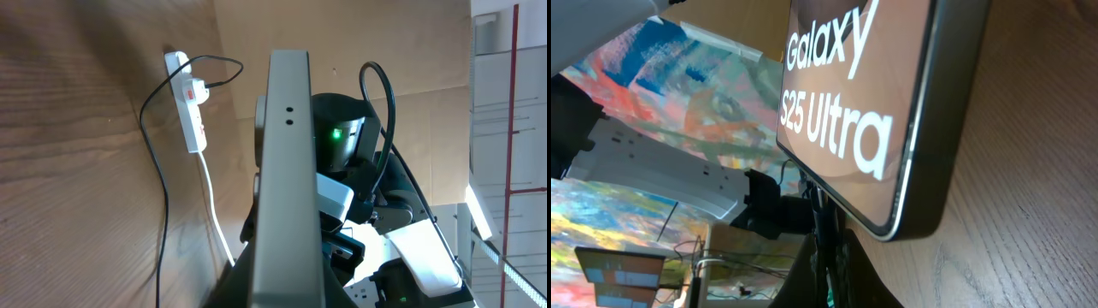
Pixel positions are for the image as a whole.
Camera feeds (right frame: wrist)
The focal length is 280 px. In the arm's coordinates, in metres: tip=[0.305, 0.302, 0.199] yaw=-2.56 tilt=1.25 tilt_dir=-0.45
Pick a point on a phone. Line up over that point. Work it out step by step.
Phone: at (867, 103)
Going straight down, the gripper lands at: (1077, 286)
Offset right in the image ≈ 0.056 m, ignoring height (the point only appears left of the landing spot because of the viewpoint)
Offset up in the image ≈ 0.015 m
Image right, in the arm's axes = (cos(yaw), sin(yaw)) = (cos(-2.56), sin(-2.56)) = (-0.836, -0.549)
Image up, in the arm's axes = (-sin(yaw), cos(yaw)) = (0.549, -0.836)
Move = offset right × image right + offset up × image up = 0.056 × (-0.836, -0.549) + 0.015 × (0.549, -0.836) = (-0.039, -0.043) m
Target = tip + move = (0.305, 0.302) + (-0.039, -0.043) = (0.266, 0.259) m
Distance to move = √((-0.039)² + (-0.043)²) = 0.058 m
Lined up before moving (within 0.02 m)? 0.058 ≥ 0.02, so no
